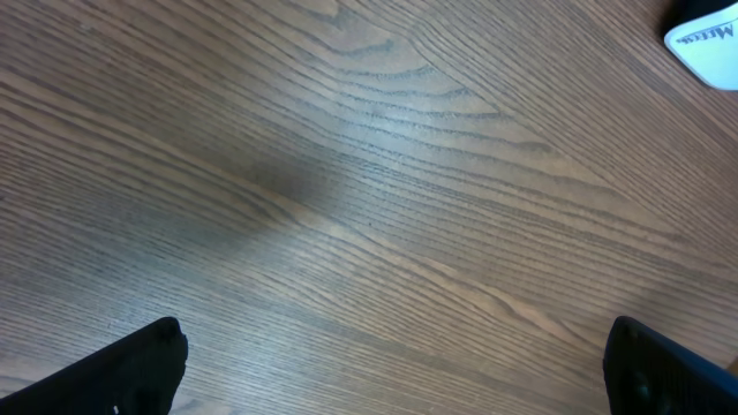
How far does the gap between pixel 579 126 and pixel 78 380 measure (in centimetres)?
32.5

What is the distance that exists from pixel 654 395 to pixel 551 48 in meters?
0.257

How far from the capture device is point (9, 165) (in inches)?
8.10

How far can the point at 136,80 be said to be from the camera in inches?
8.29

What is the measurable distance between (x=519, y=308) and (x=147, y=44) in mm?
328

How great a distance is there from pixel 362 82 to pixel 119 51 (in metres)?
0.139

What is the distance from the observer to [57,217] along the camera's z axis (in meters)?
0.217

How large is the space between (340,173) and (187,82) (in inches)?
4.18

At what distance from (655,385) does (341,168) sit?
0.203 m

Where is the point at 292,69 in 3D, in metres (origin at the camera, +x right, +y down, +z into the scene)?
(-0.049, -0.085, 0.229)

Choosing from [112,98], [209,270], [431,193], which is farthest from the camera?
[431,193]

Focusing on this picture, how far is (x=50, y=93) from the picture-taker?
20.2 centimetres

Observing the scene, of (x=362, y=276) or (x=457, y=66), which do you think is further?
(x=362, y=276)

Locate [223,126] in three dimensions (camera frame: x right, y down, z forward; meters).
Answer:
(-0.091, -0.050, 0.228)

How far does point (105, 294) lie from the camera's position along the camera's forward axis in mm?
234

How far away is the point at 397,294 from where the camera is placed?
287mm

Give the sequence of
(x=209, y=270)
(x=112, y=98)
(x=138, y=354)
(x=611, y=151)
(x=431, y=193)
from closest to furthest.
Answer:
(x=138, y=354), (x=112, y=98), (x=209, y=270), (x=431, y=193), (x=611, y=151)

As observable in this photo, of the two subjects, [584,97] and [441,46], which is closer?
[441,46]

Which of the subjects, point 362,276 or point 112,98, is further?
point 362,276

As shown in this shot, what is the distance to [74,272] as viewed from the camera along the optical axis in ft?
0.744

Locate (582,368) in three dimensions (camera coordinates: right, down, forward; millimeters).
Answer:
(204, 154, 358)

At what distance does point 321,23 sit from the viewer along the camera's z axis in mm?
227

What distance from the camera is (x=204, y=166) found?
0.231 metres
